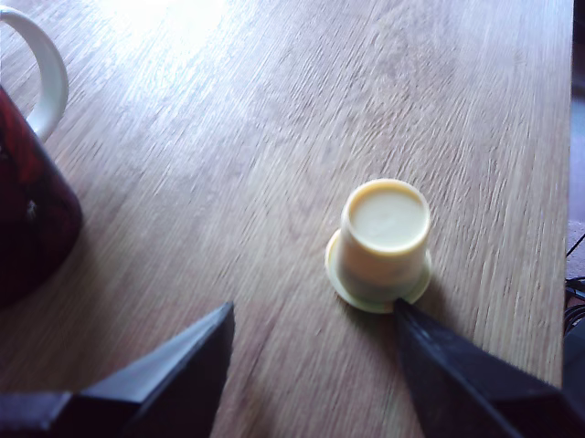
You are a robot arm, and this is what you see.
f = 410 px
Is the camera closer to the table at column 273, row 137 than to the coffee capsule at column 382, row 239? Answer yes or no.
no
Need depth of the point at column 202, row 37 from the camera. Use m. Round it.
The point at column 202, row 37 sits about 0.23 meters away.
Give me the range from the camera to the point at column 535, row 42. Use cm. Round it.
It's 21 centimeters away.
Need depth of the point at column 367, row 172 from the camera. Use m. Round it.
0.17 meters.
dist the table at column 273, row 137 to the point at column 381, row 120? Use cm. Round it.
Roughly 5 centimeters.
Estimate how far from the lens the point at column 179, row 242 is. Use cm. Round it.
Maybe 16 centimeters.
